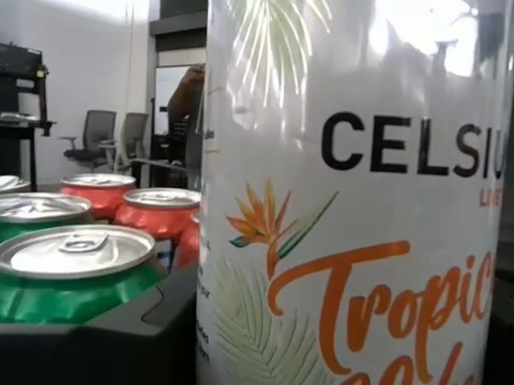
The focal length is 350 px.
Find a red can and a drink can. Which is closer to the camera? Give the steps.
Red can: at (102, 188), depth ≈ 26.0 cm
Drink can: at (359, 94), depth ≈ 5.1 cm
Depths: 5.1 < 26.0
Closer to the camera: drink can
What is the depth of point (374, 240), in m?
0.053
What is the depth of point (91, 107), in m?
3.791
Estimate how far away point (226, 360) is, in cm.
6.0
